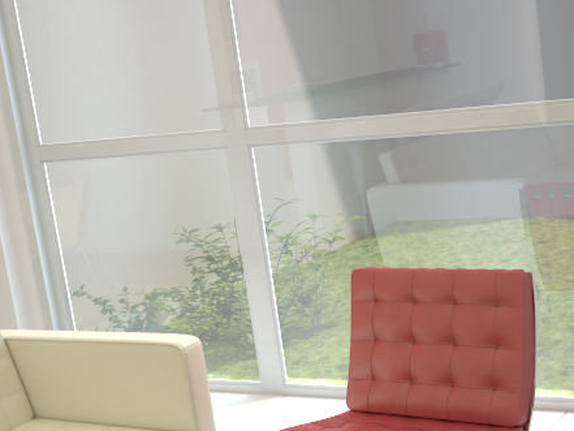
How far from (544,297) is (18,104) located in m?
2.90

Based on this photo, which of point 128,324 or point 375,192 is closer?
point 375,192

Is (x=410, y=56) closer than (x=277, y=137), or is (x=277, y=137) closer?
(x=410, y=56)

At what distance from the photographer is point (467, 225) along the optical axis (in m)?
4.75

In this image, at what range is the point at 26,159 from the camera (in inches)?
237

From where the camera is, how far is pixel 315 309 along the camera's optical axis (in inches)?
207

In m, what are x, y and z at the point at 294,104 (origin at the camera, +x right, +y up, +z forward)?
(0.04, 0.49, 5.10)

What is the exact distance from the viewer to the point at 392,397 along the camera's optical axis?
3938mm

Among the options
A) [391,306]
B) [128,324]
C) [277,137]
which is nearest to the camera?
[391,306]

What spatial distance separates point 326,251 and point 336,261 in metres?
0.07

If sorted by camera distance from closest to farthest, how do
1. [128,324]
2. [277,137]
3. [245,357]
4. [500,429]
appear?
1. [500,429]
2. [277,137]
3. [245,357]
4. [128,324]

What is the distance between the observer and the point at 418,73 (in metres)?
4.74

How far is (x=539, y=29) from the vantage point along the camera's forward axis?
442 centimetres

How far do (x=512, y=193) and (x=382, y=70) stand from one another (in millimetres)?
756

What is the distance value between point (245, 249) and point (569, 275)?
1571 millimetres

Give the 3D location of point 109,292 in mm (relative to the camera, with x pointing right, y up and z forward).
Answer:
(-898, -393, 5936)

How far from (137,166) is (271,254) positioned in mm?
841

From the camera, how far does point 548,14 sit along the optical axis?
439 cm

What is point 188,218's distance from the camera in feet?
18.2

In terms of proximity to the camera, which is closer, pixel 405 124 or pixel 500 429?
pixel 500 429

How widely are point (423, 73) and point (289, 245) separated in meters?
1.06

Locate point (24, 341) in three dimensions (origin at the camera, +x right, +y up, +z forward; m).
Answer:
(-0.92, -0.44, 4.09)

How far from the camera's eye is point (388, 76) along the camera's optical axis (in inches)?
190
